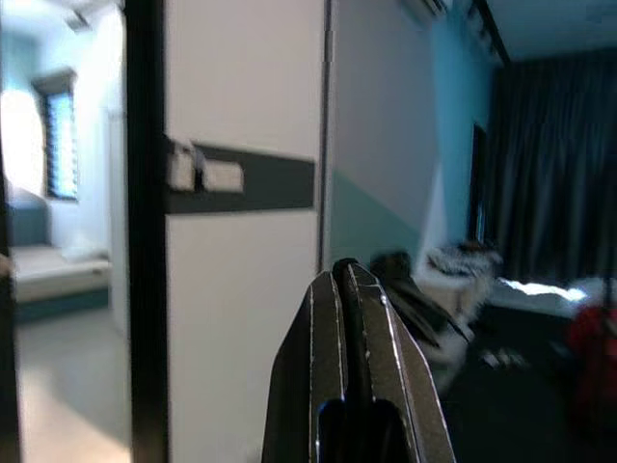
whats closer to the camera the point at column 168, row 175 or the point at column 315, row 307 -> the point at column 315, row 307
Checking: how far is the point at column 417, row 393 from my camera right now? -> roughly 65 mm
what is distance of the point at column 403, row 395 to the camera -> roughly 64 mm
Looking at this photo, what's the depth of the point at column 189, row 183? -> roughly 986 mm
Based on this photo, what's the distance between the point at column 189, row 183 and the point at column 403, row 395? -> roughly 985 mm
Give me the range from the camera to the point at column 419, row 367. -> roughly 69 mm
what is distance of the point at column 324, row 363 to the camera -> roughly 70 mm
